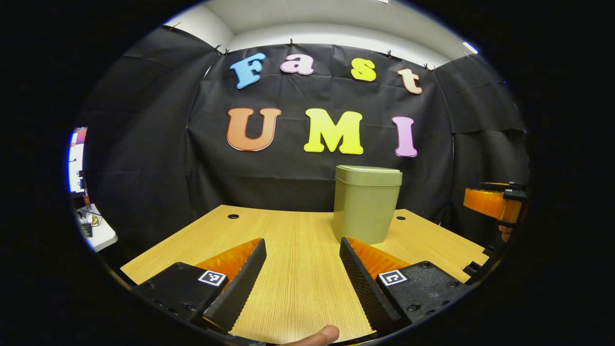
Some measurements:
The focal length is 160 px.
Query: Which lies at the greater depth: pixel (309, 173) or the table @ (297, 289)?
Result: Pixel (309, 173).
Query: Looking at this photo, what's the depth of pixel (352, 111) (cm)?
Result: 87 centimetres.
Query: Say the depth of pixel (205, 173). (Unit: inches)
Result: 30 inches.
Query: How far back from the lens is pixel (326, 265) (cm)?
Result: 35 centimetres.
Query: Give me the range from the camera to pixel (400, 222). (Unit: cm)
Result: 62 centimetres.
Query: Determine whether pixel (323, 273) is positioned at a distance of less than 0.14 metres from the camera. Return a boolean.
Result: False
